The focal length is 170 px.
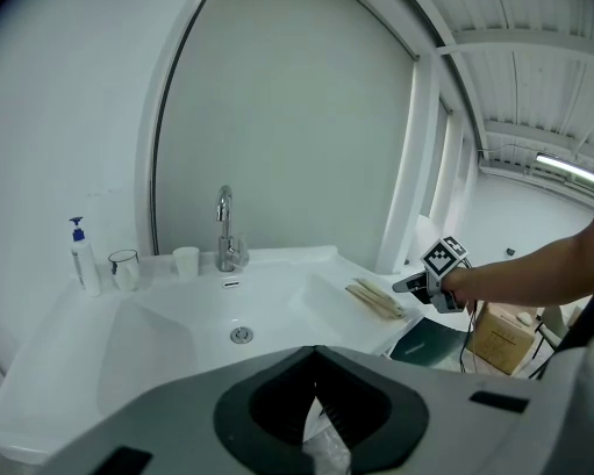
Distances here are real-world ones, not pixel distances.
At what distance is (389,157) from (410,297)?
3.766 feet

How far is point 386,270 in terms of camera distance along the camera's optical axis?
4.746 ft

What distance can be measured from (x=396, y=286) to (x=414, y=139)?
1.44 meters

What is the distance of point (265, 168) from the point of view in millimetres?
756

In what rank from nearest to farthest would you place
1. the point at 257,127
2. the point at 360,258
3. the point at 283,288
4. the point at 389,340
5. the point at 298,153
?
the point at 389,340, the point at 283,288, the point at 257,127, the point at 298,153, the point at 360,258

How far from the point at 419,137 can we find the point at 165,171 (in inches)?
66.86

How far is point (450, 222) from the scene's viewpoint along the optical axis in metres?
2.31

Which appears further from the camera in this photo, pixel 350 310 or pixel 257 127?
pixel 257 127

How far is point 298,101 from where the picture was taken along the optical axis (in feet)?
2.41

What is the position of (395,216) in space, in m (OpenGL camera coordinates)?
(0.841, 0.194, -1.376)

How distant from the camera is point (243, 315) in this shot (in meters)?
0.52

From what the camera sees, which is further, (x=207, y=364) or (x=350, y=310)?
(x=350, y=310)

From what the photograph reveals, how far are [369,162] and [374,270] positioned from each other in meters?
0.96

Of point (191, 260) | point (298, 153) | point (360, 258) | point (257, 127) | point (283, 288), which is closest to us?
point (191, 260)

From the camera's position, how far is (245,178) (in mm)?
723

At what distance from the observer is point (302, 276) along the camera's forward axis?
650 mm

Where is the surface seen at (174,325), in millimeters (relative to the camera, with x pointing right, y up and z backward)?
(-349, -239, -408)

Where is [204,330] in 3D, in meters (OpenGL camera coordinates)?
(-0.278, -0.266, -0.445)

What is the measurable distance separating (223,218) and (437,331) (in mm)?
967

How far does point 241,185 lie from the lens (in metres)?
0.72

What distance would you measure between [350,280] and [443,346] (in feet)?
2.21

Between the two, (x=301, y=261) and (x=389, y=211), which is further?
(x=389, y=211)

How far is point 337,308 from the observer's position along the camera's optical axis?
0.52m
